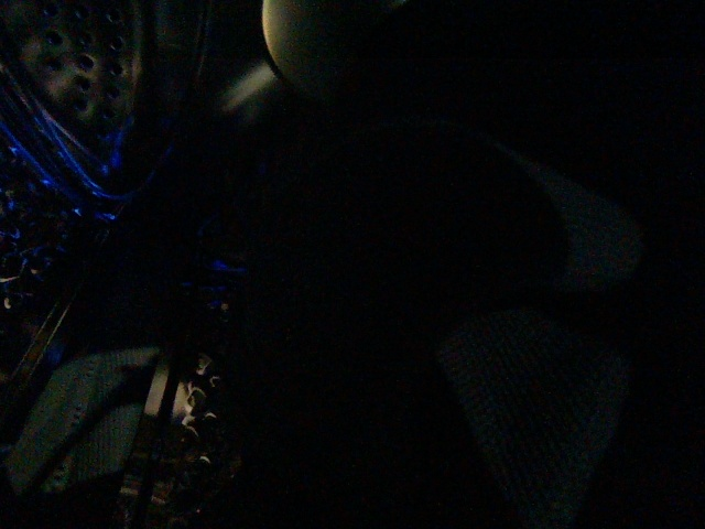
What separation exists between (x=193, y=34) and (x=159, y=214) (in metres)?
0.154

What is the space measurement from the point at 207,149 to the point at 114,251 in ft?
0.372

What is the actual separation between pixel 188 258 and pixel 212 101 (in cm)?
13.6

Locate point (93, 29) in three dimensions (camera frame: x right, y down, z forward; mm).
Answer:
(-177, -165, 297)

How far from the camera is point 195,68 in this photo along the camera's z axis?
0.308 m

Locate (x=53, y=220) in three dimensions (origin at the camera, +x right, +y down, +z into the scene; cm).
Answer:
(-22.6, -3.8, 32.9)

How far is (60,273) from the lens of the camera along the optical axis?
311 millimetres

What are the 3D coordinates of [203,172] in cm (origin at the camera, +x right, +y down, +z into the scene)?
(-12.3, -8.1, 36.1)

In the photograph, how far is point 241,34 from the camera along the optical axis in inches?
11.32

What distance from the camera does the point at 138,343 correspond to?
301mm

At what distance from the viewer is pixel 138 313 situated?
321 millimetres

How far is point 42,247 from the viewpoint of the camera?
0.311 m

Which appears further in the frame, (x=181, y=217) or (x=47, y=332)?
(x=181, y=217)

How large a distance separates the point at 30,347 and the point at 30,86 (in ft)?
0.600

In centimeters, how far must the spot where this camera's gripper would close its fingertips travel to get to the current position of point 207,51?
28.0

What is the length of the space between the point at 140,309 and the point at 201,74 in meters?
0.176

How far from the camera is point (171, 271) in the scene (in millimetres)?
367

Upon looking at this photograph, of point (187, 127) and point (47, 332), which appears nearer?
point (47, 332)

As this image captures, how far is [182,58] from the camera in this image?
1.001 feet

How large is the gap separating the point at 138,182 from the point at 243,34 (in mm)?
157

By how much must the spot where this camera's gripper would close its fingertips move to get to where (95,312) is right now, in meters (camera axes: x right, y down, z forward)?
(-0.190, 0.011, 0.204)

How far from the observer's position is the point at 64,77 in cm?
31.3
